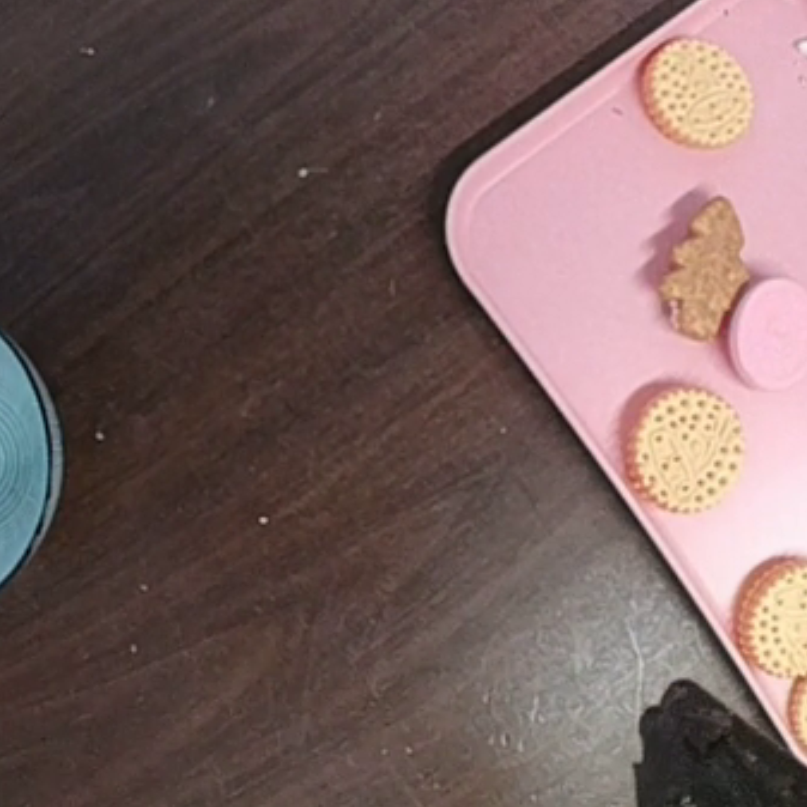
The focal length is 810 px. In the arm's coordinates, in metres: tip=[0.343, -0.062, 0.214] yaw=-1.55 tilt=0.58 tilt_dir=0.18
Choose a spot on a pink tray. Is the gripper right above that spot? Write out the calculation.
Pink tray: at (563, 223)
Spot straight below the gripper: (365, 543)
Gap right in the image ≈ 0.078 m
Gap up in the image ≈ 0.120 m
Image right, in the arm's axes = (cos(yaw), sin(yaw)) = (cos(-1.55), sin(-1.55)) = (0.021, -1.000)
Image up, in the arm's axes = (-sin(yaw), cos(yaw)) = (1.000, 0.021)
Move = gap right * image right + gap up * image up = 0.078 * (0.021, -1.000) + 0.120 * (1.000, 0.021) = (0.122, -0.075) m
Target = tip + move = (0.343, -0.062) + (0.122, -0.075) = (0.465, -0.137) m
Length of the move = sqrt(0.122^2 + (-0.075)^2) = 0.143 m
Lined up (within 0.02 m)? 0.143 >= 0.02, so no
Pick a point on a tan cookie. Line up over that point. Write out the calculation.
Tan cookie: at (698, 94)
Spot straight below the gripper: (365, 543)
Gap right in the image ≈ 0.137 m
Gap up in the image ≈ 0.173 m
Image right, in the arm's axes = (cos(yaw), sin(yaw)) = (cos(-1.55), sin(-1.55)) = (0.021, -1.000)
Image up, in the arm's axes = (-sin(yaw), cos(yaw)) = (1.000, 0.021)
Move = gap right * image right + gap up * image up = 0.137 * (0.021, -1.000) + 0.173 * (1.000, 0.021) = (0.176, -0.133) m
Target = tip + move = (0.343, -0.062) + (0.176, -0.133) = (0.519, -0.195) m
Length of the move = sqrt(0.176^2 + (-0.133)^2) = 0.221 m
Already lined up (within 0.02 m)? 0.221 >= 0.02, so no
